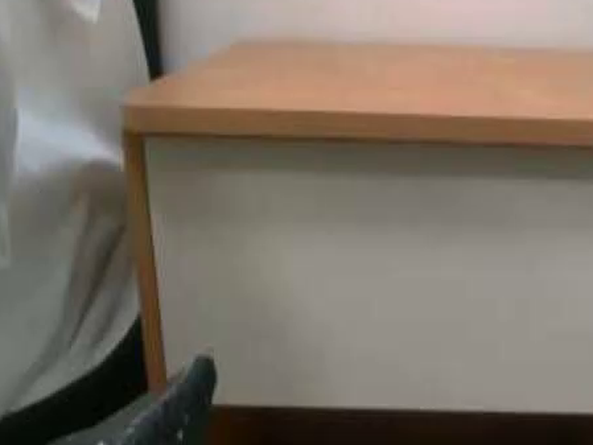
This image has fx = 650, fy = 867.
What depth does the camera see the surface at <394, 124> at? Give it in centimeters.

40.8 cm.

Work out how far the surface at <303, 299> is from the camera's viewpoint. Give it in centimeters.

46.2 cm.

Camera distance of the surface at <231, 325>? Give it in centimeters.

47.5 cm.

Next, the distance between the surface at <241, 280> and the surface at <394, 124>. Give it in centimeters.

13.9 cm.

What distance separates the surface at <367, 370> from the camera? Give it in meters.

0.467 m.

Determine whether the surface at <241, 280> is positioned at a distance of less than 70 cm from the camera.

Yes.

